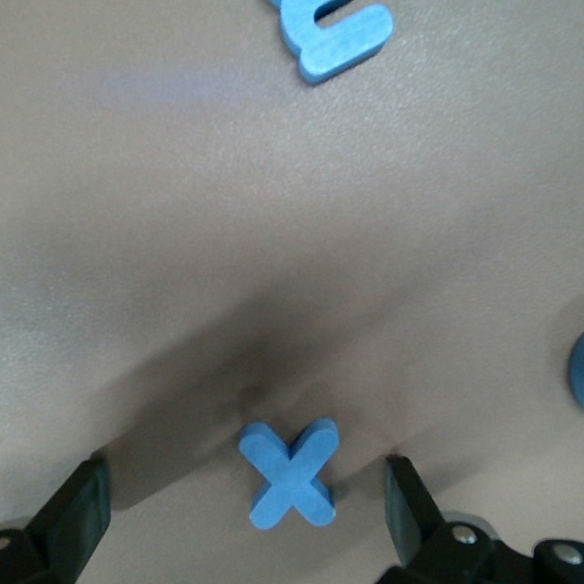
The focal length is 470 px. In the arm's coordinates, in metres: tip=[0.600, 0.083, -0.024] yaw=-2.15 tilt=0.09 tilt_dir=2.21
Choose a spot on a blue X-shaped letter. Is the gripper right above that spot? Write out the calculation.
Blue X-shaped letter: pixel (291, 469)
Spot straight below the gripper: (247, 465)
Gap right in the image ≈ 0.015 m
Gap up in the image ≈ 0.013 m
Image right, in the arm's axes = (cos(yaw), sin(yaw)) = (cos(-2.15), sin(-2.15)) = (-0.547, -0.837)
Image up, in the arm's axes = (-sin(yaw), cos(yaw)) = (0.837, -0.547)
Move = gap right × image right + gap up × image up = 0.015 × (-0.547, -0.837) + 0.013 × (0.837, -0.547) = (0.003, -0.020) m
Target = tip + move = (0.600, 0.083) + (0.003, -0.020) = (0.603, 0.063) m
Length of the move = √(0.003² + (-0.020)²) = 0.02022 m
Lined up (within 0.02 m)? 0.02022 ≥ 0.02, so no
